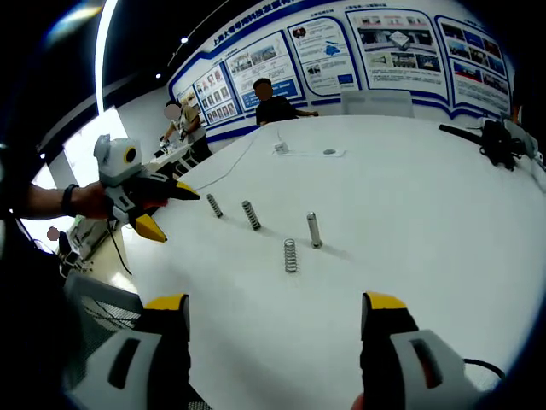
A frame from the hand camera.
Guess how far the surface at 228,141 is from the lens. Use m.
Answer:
3.44 metres
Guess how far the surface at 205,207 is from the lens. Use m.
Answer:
0.46 metres
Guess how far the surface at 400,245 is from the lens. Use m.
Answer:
0.20 metres
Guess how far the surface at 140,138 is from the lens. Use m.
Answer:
3.27 metres
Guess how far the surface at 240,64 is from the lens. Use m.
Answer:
2.06 metres
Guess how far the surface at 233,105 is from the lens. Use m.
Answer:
2.73 metres
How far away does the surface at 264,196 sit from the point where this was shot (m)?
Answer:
0.41 metres
